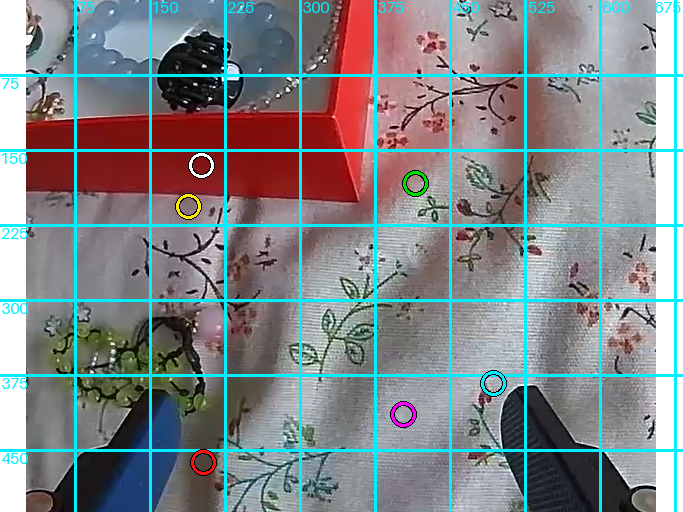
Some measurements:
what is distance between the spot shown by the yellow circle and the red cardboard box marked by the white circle 3.1 centimetres
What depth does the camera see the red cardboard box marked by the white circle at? 16.3 centimetres
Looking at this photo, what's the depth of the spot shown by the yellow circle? 19.0 centimetres
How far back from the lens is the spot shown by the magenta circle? 16.0 centimetres
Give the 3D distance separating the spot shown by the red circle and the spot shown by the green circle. 11.7 centimetres
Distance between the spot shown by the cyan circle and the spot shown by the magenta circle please 2.9 centimetres
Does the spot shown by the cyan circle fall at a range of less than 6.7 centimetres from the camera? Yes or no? no
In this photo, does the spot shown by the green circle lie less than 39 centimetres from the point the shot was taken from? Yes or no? yes
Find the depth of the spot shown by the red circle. 16.5 centimetres
